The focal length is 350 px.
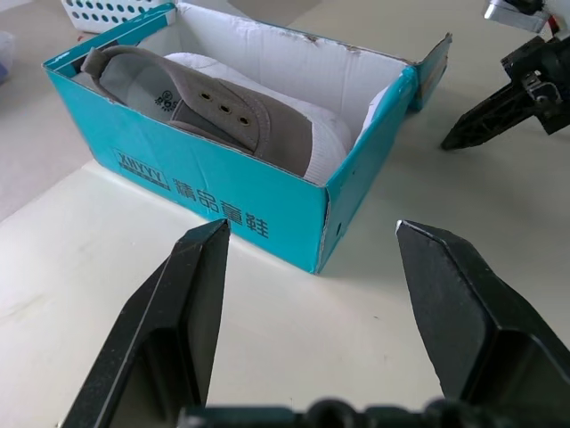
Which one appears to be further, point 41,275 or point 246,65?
point 246,65

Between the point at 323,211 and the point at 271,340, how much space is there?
0.08m

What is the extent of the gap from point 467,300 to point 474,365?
0.01 m

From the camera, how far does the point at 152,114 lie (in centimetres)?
23.7

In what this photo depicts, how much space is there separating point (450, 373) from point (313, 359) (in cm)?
13.3

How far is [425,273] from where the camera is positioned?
85mm

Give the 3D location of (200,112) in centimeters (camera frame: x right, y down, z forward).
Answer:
(-5.0, -6.1, 20.8)

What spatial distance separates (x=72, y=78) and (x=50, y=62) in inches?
0.58

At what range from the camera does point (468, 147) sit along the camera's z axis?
305 mm

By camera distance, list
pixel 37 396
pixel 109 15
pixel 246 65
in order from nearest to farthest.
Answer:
1. pixel 37 396
2. pixel 246 65
3. pixel 109 15

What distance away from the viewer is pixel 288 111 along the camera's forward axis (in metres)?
0.22

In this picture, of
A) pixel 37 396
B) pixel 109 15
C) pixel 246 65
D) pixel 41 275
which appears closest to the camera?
pixel 37 396

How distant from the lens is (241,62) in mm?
292

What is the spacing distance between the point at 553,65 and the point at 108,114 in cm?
29.0

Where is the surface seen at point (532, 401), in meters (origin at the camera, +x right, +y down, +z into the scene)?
(0.044, 0.033, 0.062)

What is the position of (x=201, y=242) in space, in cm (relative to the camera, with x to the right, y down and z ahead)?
(-1.9, 0.6, 7.9)

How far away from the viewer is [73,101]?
0.23 m

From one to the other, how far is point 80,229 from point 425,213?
0.26m

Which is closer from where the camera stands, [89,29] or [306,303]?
[306,303]

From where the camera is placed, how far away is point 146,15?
0.27 m

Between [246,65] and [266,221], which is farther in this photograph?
[246,65]

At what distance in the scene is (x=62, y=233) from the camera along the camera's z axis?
0.850 feet

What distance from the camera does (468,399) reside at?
6.8 centimetres
